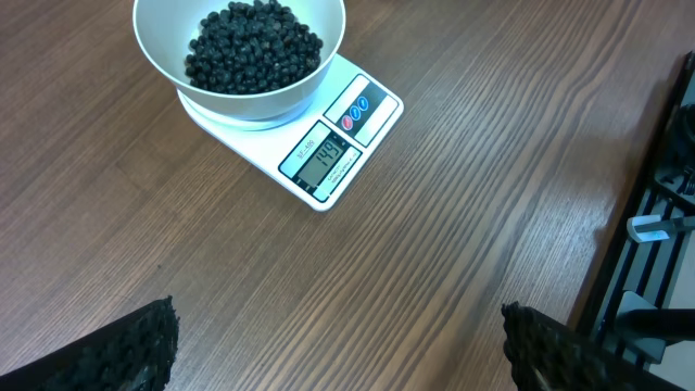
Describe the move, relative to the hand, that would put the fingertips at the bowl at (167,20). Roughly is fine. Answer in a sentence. 16 cm to the left, 8 cm up and 27 cm forward to get there.
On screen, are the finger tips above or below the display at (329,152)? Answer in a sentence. In the picture, the finger tips are below the display at (329,152).
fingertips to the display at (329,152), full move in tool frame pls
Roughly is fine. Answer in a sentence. Measured from the fingertips in gripper coordinates, the display at (329,152) lies 2 cm to the left, 4 cm down and 26 cm forward.
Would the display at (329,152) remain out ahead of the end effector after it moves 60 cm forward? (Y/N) N
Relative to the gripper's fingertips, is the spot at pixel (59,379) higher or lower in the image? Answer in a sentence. The spot at pixel (59,379) is lower in the image.
